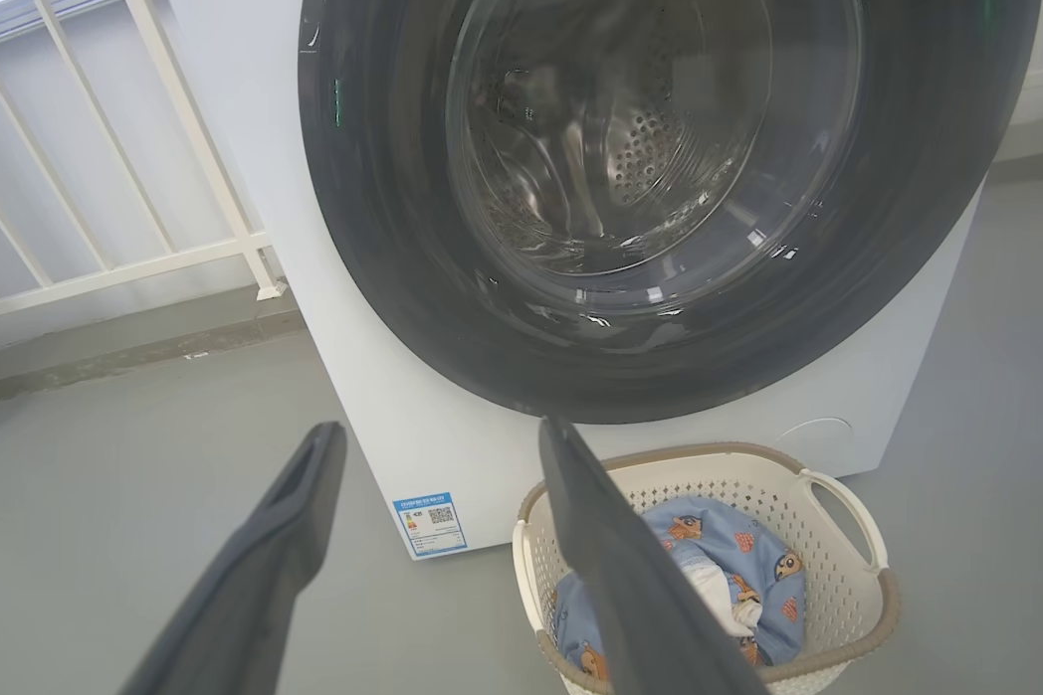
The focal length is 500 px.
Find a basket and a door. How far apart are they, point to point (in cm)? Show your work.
Basket: at (845, 606), depth ~ 39.1 cm
Door: at (377, 248), depth ~ 35.0 cm
Offset in the image plane ~ 47.1 cm
Depth offset = 39.1 - 35.0 = 4.1 cm
Total distance = sqrt(offset in the image plane**2 + depth offset**2) = sqrt(47.1**2 + 4.1**2) = 47.3 cm
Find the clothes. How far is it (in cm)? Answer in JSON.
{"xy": [716, 539], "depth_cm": 46.5}
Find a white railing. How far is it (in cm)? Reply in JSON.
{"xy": [81, 284], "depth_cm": 111.0}
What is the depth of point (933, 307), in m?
0.432
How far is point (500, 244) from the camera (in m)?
0.398
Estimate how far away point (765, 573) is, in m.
0.448
